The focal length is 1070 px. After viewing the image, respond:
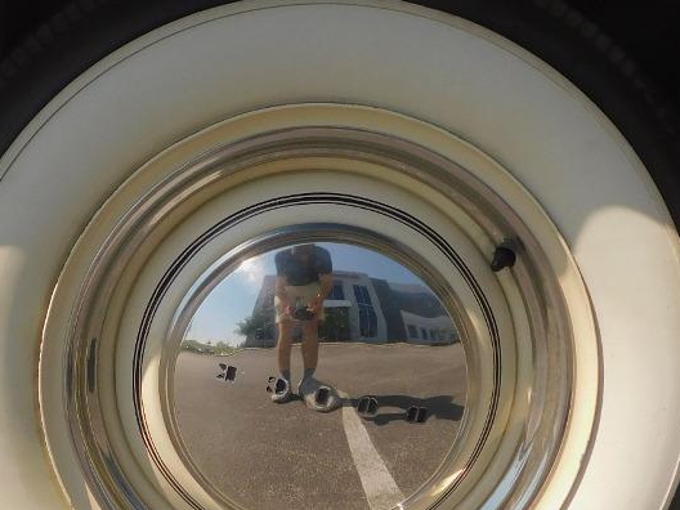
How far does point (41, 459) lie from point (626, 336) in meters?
0.69

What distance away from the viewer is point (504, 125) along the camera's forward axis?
1234mm

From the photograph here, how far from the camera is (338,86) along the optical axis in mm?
1221

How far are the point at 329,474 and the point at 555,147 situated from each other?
461mm

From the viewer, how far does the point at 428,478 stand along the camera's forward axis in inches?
51.0

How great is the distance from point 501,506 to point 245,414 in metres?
0.33

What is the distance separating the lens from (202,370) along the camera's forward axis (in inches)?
49.7

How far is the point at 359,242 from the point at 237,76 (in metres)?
0.24

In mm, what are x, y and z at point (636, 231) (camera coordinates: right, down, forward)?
(333, -24, 1239)

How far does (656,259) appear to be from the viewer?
48.8 inches

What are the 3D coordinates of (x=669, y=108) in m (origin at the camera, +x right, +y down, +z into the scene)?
(0.37, -0.16, 1.26)

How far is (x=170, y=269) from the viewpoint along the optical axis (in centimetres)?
128

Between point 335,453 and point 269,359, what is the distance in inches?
5.5

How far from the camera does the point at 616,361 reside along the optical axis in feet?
4.13

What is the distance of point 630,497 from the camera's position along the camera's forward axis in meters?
1.26

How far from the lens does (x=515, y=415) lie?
4.33 feet

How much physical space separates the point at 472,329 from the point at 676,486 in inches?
11.9

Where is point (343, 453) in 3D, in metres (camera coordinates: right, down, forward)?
(0.00, 0.24, 1.27)
